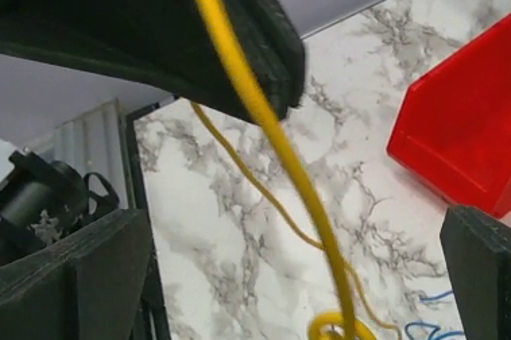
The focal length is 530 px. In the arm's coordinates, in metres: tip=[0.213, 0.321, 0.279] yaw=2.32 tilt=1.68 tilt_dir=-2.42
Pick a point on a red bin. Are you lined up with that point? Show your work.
Red bin: pixel (504, 112)
Spot straight below the gripper: (293, 220)
Gap right in the image: about 0.129 m
Gap up in the image: about 0.296 m
Image right, in the arm's axes = (cos(yaw), sin(yaw)) = (cos(2.32), sin(2.32)) = (-0.681, 0.732)
Image up, in the arm's axes = (-sin(yaw), cos(yaw)) = (-0.732, -0.681)
Move = gap right * image right + gap up * image up = 0.129 * (-0.681, 0.732) + 0.296 * (-0.732, -0.681) = (-0.305, -0.107) m
Target = tip + move = (0.213, 0.321) + (-0.305, -0.107) = (-0.092, 0.214) m
Distance to move = sqrt((-0.305)^2 + (-0.107)^2) = 0.323 m
Lined up (within 0.02 m)? 0.323 >= 0.02, so no
